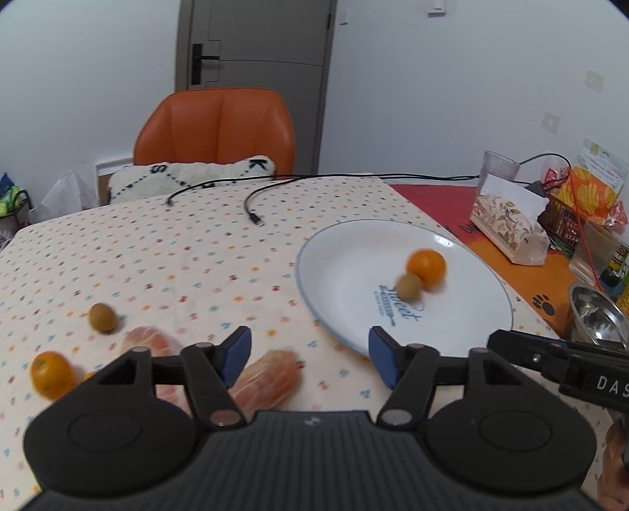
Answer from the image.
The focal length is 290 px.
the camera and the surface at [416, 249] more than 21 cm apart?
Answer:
Yep
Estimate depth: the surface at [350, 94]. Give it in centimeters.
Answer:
Around 137 cm
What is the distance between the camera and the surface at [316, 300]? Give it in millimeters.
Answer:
Around 232 mm
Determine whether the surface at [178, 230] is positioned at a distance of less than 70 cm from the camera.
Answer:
Yep
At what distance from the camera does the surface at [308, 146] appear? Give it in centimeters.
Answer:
Around 176 cm
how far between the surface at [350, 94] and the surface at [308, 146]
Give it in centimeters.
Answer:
Around 48 cm
